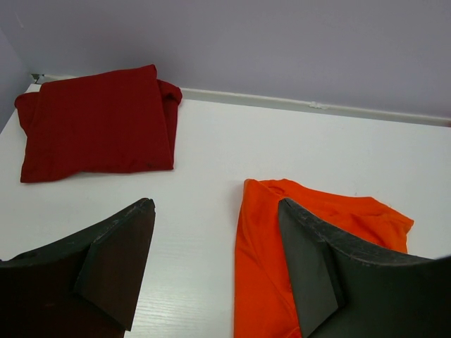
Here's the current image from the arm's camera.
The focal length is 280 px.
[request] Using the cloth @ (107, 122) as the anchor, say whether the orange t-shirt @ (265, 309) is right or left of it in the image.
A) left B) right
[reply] B
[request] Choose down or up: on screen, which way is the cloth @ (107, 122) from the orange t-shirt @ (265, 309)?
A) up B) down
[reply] A
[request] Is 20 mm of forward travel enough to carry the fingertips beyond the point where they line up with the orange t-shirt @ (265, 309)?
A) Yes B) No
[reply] A
